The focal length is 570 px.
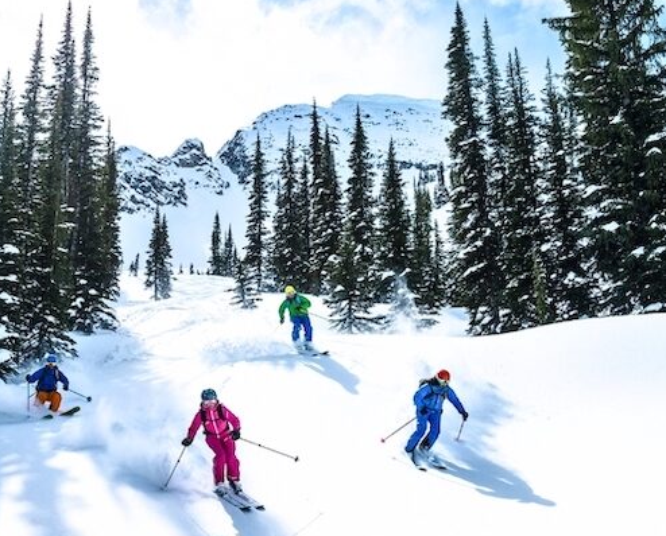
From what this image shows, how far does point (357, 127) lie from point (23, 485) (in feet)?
143

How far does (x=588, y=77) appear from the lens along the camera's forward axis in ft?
71.6

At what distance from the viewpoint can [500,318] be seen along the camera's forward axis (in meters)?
31.5

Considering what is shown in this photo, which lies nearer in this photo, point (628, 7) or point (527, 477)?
point (527, 477)

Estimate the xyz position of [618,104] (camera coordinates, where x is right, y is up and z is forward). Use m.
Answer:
(9.44, 5.45, 21.55)

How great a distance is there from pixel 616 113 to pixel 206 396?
18.2 meters

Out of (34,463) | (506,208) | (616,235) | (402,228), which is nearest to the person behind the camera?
(34,463)

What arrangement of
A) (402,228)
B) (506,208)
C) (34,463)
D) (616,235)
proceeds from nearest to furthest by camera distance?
1. (34,463)
2. (616,235)
3. (506,208)
4. (402,228)

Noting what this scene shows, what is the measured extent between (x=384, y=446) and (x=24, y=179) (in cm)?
2734

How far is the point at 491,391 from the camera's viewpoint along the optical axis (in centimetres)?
1482

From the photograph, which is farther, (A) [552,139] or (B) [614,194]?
(A) [552,139]

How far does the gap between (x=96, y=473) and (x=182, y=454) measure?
1.48 metres

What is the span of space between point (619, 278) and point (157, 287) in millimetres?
57500

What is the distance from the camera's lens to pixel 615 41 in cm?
2162

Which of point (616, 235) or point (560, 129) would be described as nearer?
point (616, 235)

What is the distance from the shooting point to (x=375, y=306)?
3795cm

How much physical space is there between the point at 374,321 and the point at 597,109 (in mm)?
15538

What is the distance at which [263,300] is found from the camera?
136ft

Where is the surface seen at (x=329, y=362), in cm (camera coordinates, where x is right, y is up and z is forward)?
(-14, -262, 1561)

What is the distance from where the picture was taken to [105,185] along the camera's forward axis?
141ft

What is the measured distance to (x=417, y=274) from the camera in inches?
1830

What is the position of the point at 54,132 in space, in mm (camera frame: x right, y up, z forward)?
(-18850, 9189, 37048)

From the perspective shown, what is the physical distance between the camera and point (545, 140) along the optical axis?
34273 mm
